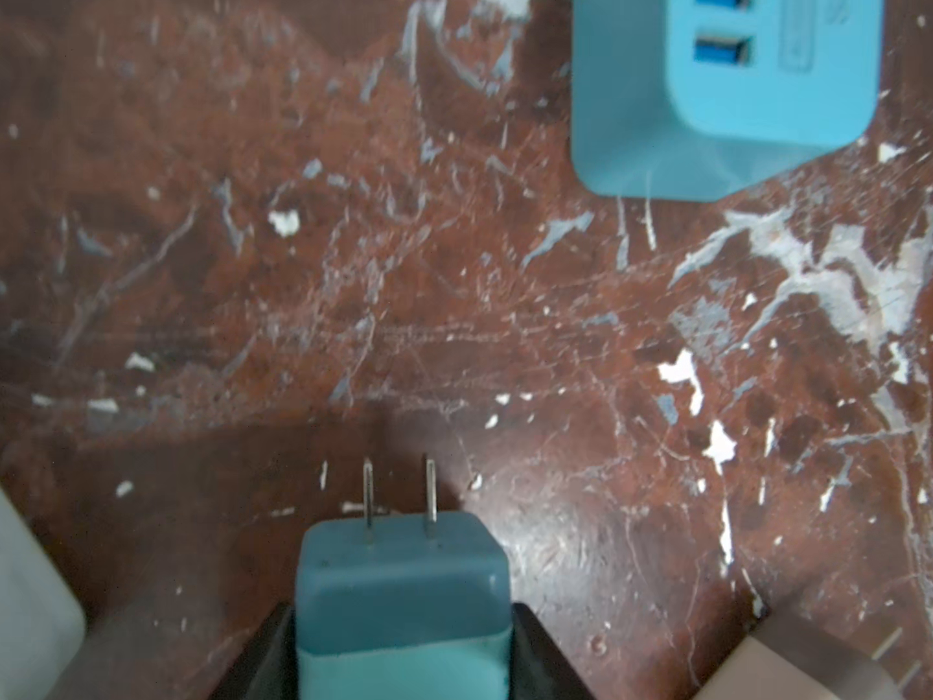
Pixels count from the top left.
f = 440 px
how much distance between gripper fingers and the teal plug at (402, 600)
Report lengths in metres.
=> It's 0.023 metres.
